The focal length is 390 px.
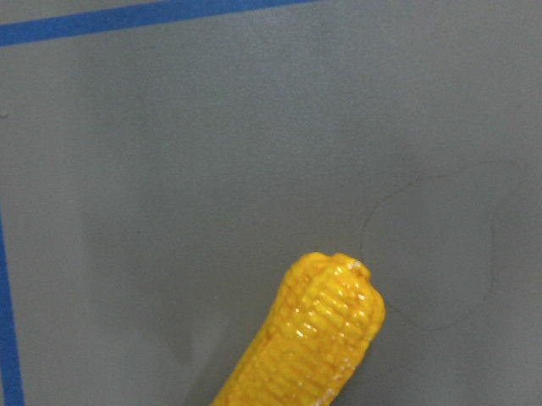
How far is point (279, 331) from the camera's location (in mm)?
148

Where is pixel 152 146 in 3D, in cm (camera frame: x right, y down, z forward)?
(-5.6, -2.6, 18.4)

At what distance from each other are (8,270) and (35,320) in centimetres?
2.7

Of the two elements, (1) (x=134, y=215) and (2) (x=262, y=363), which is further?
(1) (x=134, y=215)

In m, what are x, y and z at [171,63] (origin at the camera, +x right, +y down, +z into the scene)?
(-0.047, -0.065, 0.183)

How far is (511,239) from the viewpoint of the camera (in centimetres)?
18.1

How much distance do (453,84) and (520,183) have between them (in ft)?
0.183

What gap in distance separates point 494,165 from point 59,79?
0.207 metres

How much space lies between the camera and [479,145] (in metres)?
0.181

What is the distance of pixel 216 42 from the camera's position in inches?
7.18

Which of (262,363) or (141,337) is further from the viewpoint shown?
(141,337)

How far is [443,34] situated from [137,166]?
155 millimetres

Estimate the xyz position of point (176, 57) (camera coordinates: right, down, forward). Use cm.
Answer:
(-4.4, -6.8, 18.3)

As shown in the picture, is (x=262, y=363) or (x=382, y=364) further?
(x=382, y=364)

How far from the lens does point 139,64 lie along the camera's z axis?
183 millimetres

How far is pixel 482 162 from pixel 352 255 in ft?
0.241

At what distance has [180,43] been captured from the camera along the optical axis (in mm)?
183

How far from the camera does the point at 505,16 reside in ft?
0.590

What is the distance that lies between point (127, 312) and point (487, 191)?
17.7 centimetres

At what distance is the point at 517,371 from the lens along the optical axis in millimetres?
181

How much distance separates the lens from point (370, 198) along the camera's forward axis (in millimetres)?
182
